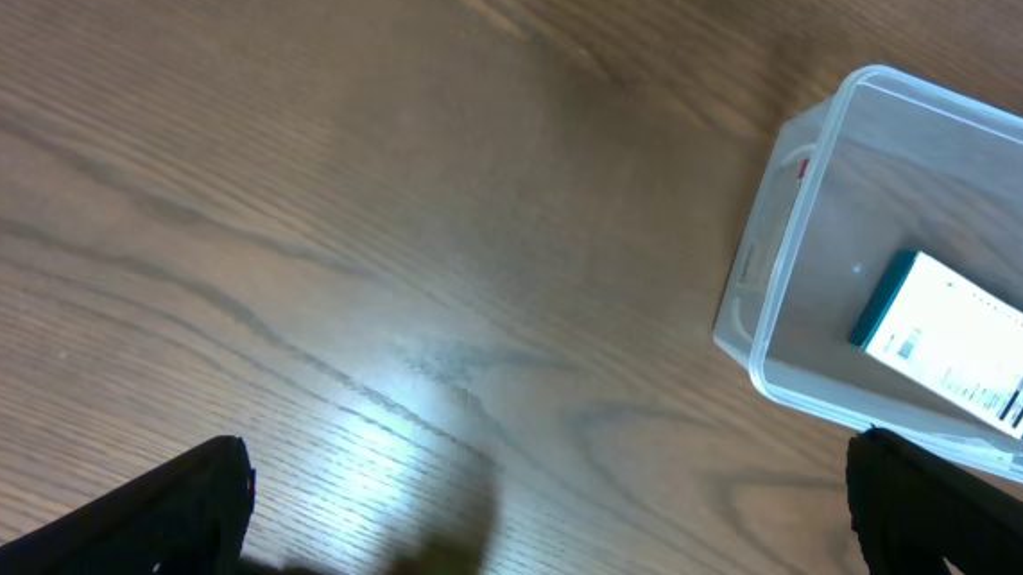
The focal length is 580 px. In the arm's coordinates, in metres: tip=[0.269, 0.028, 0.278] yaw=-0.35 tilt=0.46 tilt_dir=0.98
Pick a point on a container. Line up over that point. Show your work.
Container: pixel (909, 169)
Where the gripper would land: (514, 303)
Error right in the image ≈ 0.276 m
Error up in the image ≈ 0.093 m
Image right, in the arm's axes = (cos(yaw), sin(yaw)) = (cos(-0.35), sin(-0.35)) = (0.939, -0.343)
Image up, in the arm's axes = (-sin(yaw), cos(yaw)) = (0.343, 0.939)
Move = error right · image right + error up · image up = 0.276 · (0.939, -0.343) + 0.093 · (0.343, 0.939) = (0.291, -0.007) m
New position = tip + move = (0.269, 0.028) + (0.291, -0.007) = (0.560, 0.021) m
Length of the move = √(0.291² + (-0.007)²) = 0.291 m
Lined up before moving (within 0.02 m)? 0.291 ≥ 0.02, so no
